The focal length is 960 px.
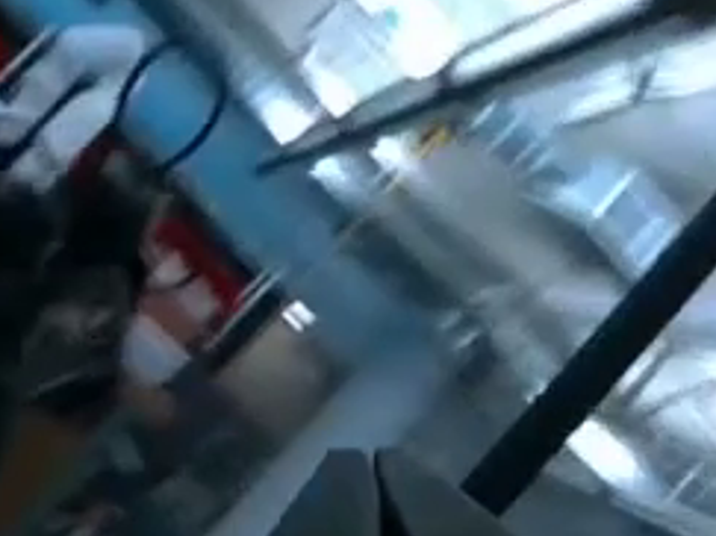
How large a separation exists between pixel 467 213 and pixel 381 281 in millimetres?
548

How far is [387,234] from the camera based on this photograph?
4.933 meters

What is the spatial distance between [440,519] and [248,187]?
15.385 feet

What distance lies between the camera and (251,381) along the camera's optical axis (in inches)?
178.64

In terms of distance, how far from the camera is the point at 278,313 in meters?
4.620

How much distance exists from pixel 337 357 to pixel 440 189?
100.0cm

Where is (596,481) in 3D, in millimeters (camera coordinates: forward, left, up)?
(4702, -1156, -1052)

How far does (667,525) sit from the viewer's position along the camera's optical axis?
4.435 metres

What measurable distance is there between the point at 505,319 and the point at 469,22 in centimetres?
169.9

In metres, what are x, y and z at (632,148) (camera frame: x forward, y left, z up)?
(4.080, -1.121, 0.484)

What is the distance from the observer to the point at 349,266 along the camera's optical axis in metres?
4.853

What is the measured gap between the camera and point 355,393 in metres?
4.747

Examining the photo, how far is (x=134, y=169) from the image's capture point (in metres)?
0.652

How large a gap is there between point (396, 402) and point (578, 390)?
13.319 ft

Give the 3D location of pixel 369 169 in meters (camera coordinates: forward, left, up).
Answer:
(4.914, -0.047, 0.492)

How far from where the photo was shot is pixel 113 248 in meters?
0.645

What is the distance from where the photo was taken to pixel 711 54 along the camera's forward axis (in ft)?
11.320
